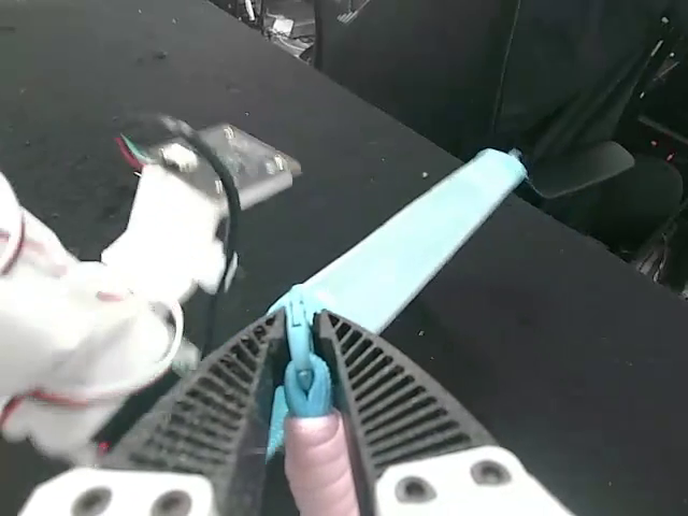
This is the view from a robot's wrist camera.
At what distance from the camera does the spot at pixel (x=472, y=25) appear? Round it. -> 54 cm.
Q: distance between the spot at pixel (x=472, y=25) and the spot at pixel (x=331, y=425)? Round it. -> 53 cm.
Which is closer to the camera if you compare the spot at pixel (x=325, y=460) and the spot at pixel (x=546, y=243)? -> The spot at pixel (x=325, y=460).
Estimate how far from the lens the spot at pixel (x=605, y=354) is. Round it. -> 34 cm.
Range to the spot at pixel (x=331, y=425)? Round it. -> 12 cm.
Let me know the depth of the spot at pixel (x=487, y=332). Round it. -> 33 cm.
